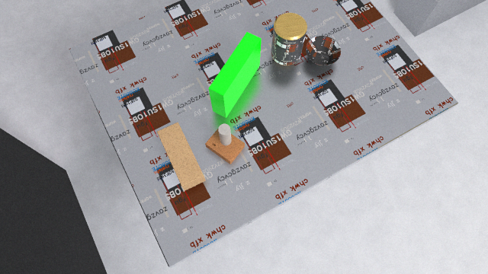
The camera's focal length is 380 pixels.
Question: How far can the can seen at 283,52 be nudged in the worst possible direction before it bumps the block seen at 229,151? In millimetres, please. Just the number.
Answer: 220

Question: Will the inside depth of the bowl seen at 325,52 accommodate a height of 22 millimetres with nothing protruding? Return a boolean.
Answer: True

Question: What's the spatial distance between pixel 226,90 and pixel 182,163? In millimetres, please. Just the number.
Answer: 176

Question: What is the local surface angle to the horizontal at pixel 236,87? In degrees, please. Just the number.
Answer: 90

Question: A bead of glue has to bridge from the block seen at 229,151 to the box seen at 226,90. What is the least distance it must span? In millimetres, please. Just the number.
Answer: 31

